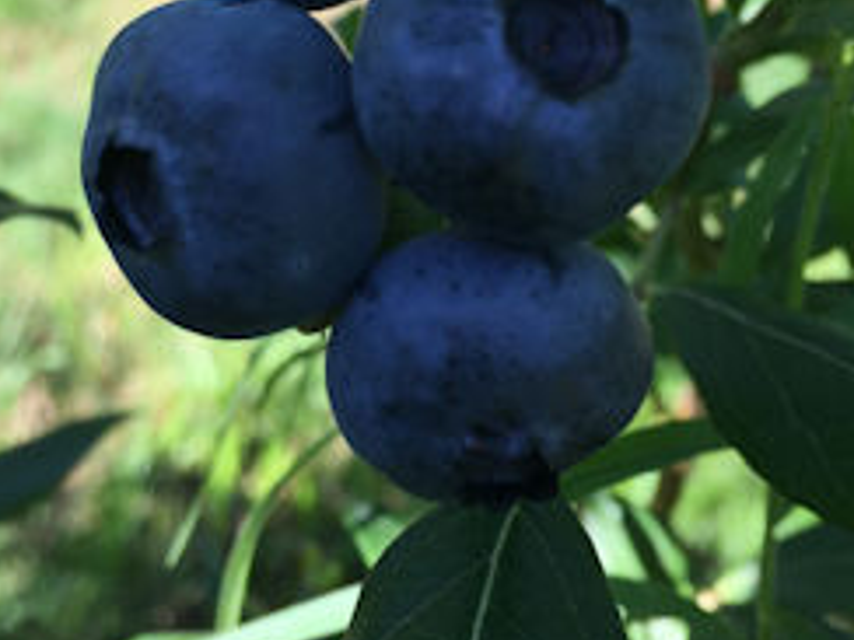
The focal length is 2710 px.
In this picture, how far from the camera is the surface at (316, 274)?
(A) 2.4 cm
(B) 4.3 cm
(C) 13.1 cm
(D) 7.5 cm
(C)
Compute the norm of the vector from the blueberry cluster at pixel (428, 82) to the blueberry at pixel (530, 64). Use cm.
0.5 cm
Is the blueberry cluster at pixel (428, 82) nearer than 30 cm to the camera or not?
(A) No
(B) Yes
(B)
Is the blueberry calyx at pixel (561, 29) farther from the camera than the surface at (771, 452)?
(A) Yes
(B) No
(B)
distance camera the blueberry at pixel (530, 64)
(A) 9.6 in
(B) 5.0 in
(B)
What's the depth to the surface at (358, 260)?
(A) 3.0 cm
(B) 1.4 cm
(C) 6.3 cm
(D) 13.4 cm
(D)
